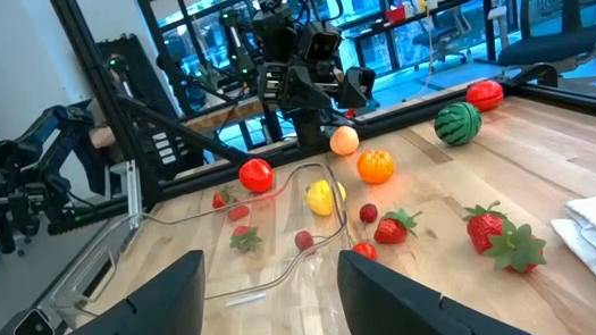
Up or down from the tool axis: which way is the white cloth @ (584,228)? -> down
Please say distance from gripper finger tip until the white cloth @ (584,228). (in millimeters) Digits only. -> 322
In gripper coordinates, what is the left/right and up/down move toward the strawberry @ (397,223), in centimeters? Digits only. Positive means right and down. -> +15, +10
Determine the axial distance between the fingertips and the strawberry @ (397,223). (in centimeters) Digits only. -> 26
